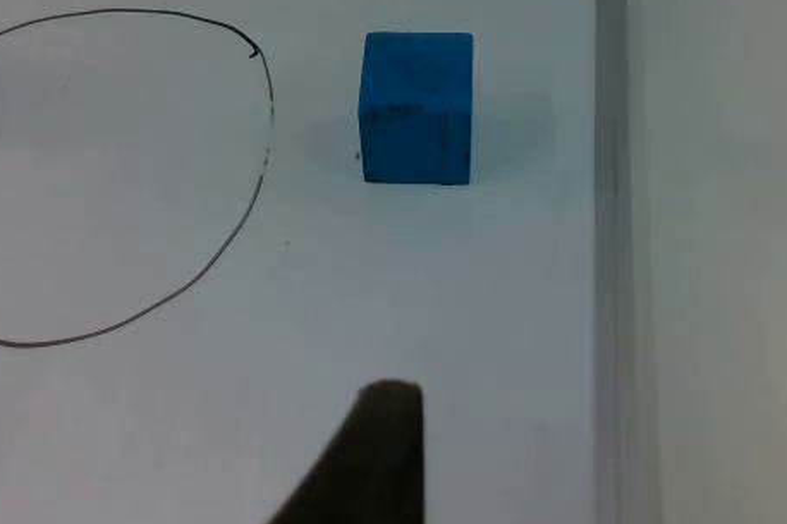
Find the true width of the blue cube. No need to be exact. Spell it out.
five centimetres
Check the length of the blue cube. No need to be exact. Spell it out.
seven centimetres
Depth of the blue cube from the viewer? No need to be exact. Spell it out.
forty-four centimetres
